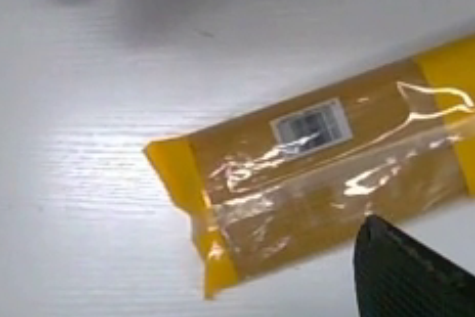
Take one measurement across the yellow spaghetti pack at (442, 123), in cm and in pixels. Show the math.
Actual size ≈ 7.8 cm
Endpoints: (418, 55), (468, 196)
Size in pixels = √((468 − 418)² + (196 − 55)²) = 150 px
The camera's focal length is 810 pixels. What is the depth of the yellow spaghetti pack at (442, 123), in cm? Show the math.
Distance from the camera = focal length × actual size / size in pixels = 810 × 7.8 / 150 = 42.1 cm
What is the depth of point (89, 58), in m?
0.480
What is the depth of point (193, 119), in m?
0.466
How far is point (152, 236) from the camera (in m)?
0.461
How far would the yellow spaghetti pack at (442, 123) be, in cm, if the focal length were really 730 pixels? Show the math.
Distance from the camera = focal length × actual size / size in pixels = 730 × 7.8 / 150 = 38.0 cm
